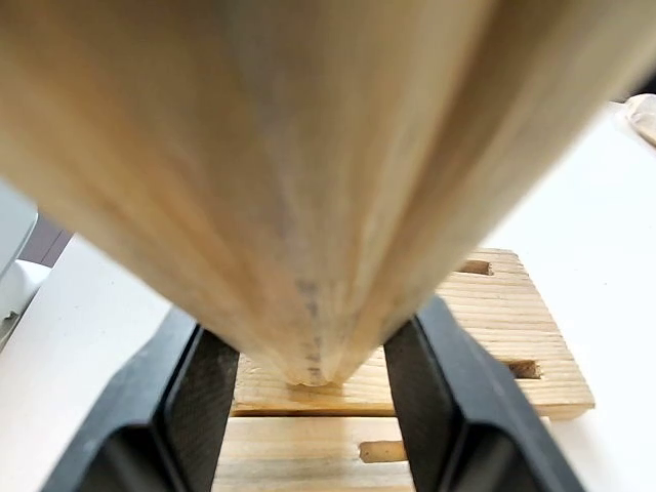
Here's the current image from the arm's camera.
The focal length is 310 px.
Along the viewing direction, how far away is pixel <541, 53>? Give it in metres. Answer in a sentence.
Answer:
From where the picture was taken, pixel <541, 53> is about 0.034 metres away.
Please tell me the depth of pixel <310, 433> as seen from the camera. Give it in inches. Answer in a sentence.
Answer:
The camera is separated from pixel <310, 433> by 4.4 inches.
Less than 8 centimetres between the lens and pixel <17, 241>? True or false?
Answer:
false
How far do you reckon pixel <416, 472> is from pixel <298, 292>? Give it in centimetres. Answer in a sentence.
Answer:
Going straight from pixel <416, 472> to pixel <298, 292> covers 5.0 centimetres.
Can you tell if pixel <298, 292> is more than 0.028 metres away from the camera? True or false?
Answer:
true
